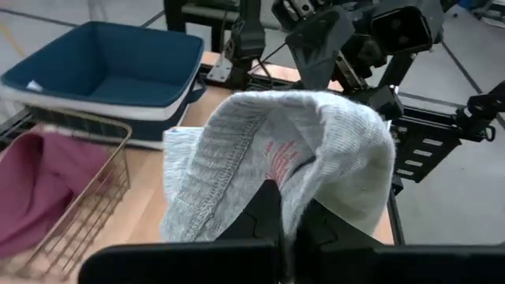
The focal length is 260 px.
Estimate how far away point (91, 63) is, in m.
0.599
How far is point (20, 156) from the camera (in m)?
0.337
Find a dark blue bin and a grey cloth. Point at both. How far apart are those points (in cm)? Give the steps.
Dark blue bin: pixel (114, 71), depth ≈ 64.9 cm
Grey cloth: pixel (304, 139), depth ≈ 9.6 cm
Gap in the image plane ≈ 42.0 cm
Depth gap = 64.9 − 9.6 = 55.3 cm
Total distance = √(gap in the image plane² + depth gap²) = √(42.0² + 55.3²) = 69.4 cm
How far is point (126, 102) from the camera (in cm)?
40.3
